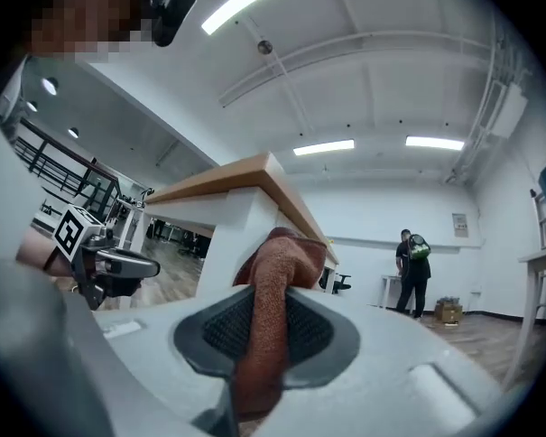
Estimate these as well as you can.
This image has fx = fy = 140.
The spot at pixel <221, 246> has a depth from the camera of 0.14 m.
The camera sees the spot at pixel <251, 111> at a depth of 2.44 m.
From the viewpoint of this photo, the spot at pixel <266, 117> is 2.54 m away.
